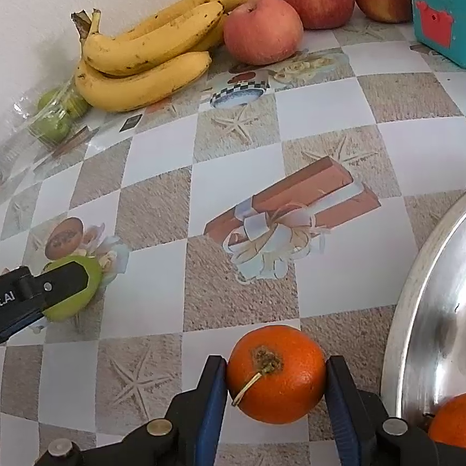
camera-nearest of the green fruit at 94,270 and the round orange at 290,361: round orange
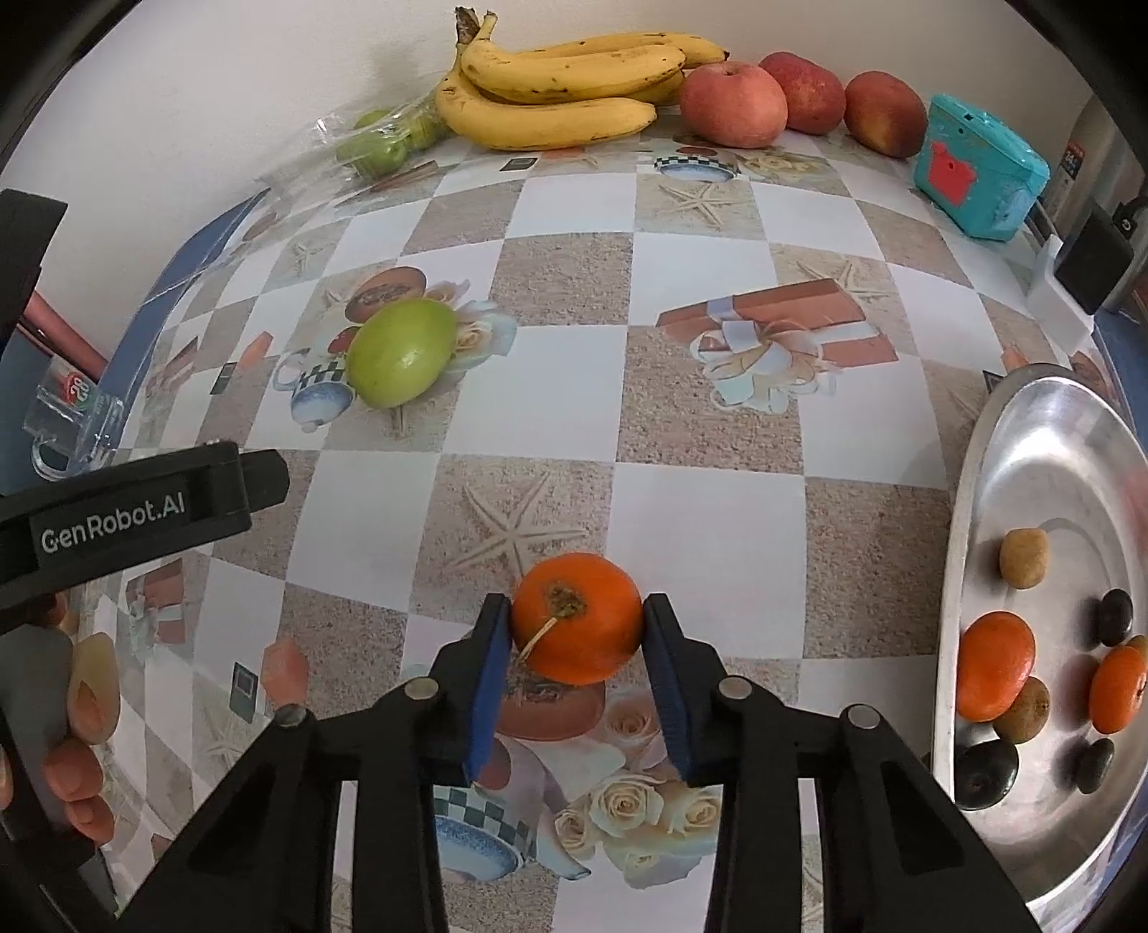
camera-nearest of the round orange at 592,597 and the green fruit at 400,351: round orange
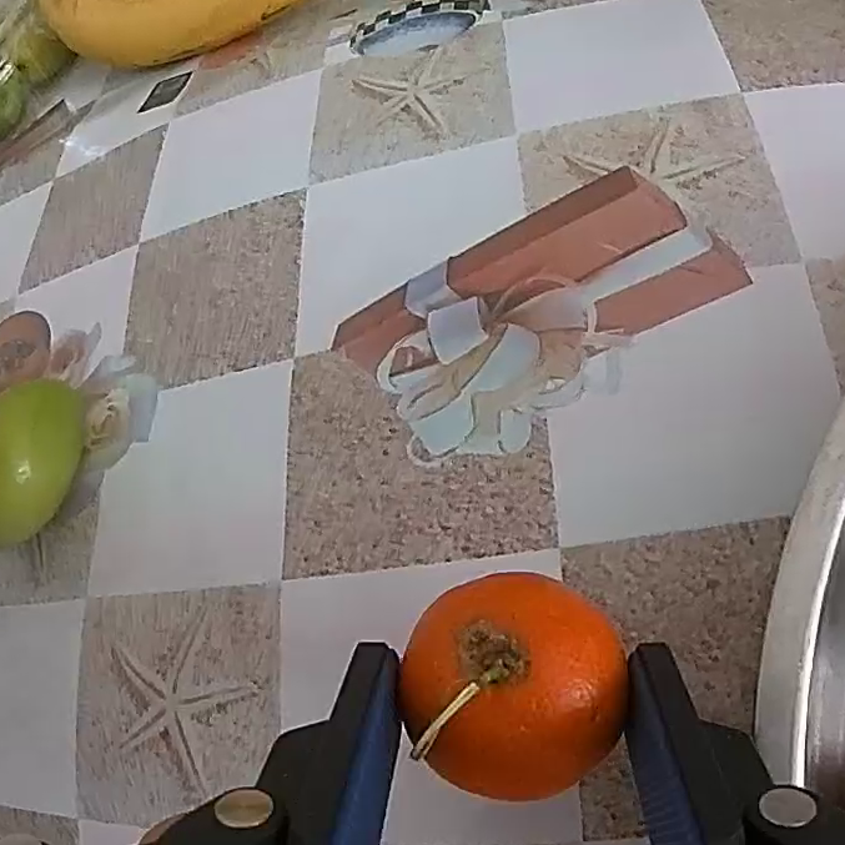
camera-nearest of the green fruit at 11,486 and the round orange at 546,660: round orange
